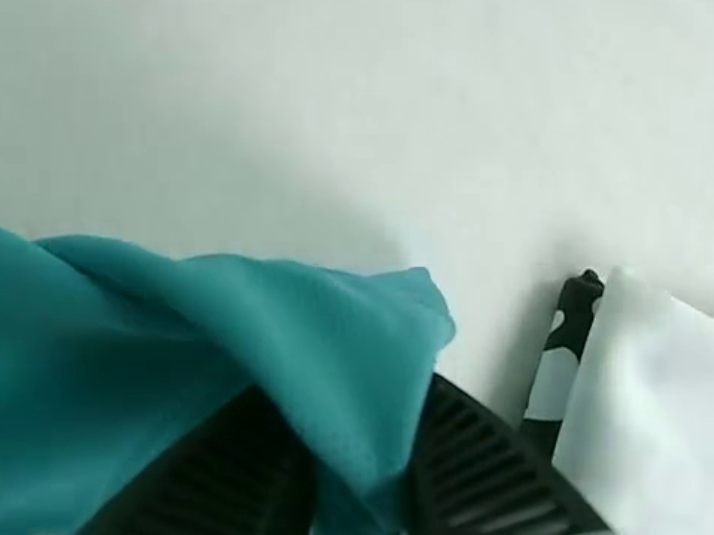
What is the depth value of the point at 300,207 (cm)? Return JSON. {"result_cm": 19.9}
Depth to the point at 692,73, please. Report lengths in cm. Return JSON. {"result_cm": 22.2}
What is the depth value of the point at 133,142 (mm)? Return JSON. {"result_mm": 194}
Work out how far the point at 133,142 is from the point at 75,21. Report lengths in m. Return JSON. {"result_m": 0.038}
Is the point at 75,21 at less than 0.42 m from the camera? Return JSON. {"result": true}
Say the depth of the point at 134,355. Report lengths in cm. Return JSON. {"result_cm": 16.8}
